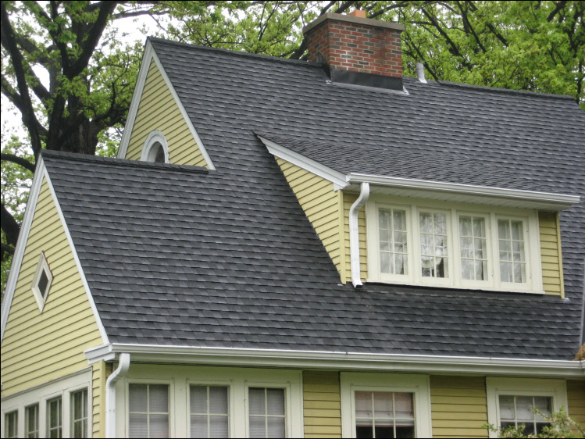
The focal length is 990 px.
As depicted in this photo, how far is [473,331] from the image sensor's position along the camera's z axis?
14280mm

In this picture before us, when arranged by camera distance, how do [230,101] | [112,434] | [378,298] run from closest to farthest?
[112,434], [378,298], [230,101]

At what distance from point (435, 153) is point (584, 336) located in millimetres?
5022

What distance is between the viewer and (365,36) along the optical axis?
1953cm

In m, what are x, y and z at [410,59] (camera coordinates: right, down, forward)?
(3.51, -4.76, 29.55)

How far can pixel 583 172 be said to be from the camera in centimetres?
1851

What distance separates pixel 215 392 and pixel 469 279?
189 inches

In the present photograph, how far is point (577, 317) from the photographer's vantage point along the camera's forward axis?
50.5 feet

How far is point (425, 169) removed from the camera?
15.6 metres

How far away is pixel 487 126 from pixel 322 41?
3615 mm

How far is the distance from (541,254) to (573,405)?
256cm

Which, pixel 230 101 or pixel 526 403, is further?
pixel 230 101

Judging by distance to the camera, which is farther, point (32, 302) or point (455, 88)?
point (455, 88)

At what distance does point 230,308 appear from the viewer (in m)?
12.9

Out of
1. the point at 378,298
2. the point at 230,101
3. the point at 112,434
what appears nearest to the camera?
the point at 112,434

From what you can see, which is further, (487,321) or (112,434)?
(487,321)

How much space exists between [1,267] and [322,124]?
14280 millimetres

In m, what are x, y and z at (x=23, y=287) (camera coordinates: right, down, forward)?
(-4.00, 1.02, 14.78)

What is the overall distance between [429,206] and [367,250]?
51.3 inches

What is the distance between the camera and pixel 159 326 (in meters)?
12.1

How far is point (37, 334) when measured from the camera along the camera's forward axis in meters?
14.1

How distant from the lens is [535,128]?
1958 centimetres

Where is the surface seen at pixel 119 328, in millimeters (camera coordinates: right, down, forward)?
(-2054, 1290, 11751)
